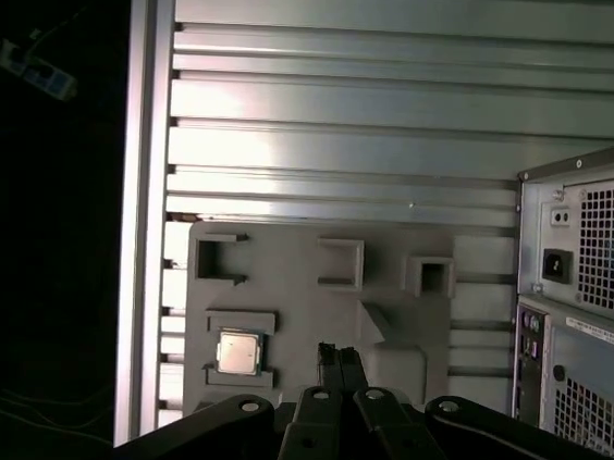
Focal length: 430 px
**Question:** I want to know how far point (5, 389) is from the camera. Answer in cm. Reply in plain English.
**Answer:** I'd estimate 123.3 centimeters.

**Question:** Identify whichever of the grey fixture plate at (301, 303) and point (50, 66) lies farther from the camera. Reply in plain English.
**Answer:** Point (50, 66) is the more distant one.

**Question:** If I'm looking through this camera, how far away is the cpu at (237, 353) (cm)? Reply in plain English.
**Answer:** The depth is 34.3 centimeters.

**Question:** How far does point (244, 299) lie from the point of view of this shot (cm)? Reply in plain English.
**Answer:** Close to 35.5 centimeters.

